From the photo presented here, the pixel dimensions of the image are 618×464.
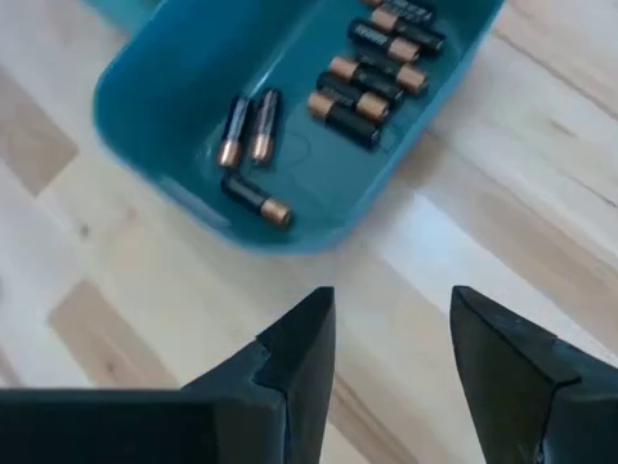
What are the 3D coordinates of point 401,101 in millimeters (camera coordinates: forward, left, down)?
(256, -58, -81)

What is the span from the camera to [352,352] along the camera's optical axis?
0.235m

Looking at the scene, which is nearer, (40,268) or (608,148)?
(608,148)

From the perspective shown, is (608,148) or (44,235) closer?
(608,148)

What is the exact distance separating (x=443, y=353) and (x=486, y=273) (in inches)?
1.99

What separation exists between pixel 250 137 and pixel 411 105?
0.344 feet

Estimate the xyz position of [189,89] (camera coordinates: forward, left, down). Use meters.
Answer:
(0.268, 0.073, -0.088)

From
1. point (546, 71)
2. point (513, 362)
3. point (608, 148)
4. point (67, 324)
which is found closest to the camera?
point (513, 362)

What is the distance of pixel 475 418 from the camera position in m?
0.084

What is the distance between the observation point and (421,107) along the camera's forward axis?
0.254 m

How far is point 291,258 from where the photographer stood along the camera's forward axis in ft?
0.844

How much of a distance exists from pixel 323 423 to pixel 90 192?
27.2 centimetres

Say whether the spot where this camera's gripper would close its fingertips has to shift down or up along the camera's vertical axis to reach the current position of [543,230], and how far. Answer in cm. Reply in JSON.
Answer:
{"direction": "up", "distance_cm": 2.1}

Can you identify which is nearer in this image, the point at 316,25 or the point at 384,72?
the point at 384,72

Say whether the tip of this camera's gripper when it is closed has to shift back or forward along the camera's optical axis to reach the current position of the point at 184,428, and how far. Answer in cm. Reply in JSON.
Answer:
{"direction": "back", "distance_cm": 7.1}

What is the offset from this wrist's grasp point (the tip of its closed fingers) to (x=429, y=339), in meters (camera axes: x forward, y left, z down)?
(0.119, -0.046, 0.040)

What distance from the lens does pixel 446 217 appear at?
240 millimetres

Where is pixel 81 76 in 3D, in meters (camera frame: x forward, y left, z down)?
(0.330, 0.168, -0.116)

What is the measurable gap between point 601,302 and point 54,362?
1.075 feet

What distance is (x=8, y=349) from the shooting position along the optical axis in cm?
28.8

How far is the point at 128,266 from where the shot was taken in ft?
0.927

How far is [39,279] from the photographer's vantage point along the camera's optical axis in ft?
0.971

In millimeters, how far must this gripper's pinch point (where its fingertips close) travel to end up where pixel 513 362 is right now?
43

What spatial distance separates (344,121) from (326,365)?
0.194 meters

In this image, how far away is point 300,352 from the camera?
0.070m

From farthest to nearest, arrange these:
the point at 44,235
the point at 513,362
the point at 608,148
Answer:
the point at 44,235
the point at 608,148
the point at 513,362

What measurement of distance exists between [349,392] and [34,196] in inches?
10.14
